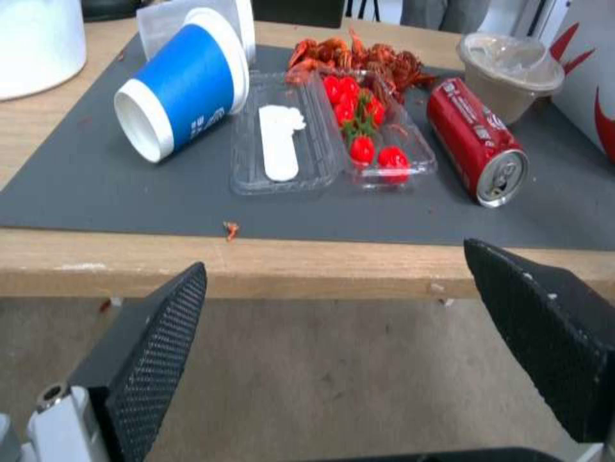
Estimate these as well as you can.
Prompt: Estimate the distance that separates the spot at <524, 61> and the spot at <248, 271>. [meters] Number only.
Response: 0.535

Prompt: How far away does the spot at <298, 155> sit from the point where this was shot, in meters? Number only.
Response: 0.342

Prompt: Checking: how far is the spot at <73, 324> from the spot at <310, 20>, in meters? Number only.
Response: 1.002

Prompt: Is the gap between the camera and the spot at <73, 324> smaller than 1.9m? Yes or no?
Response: yes

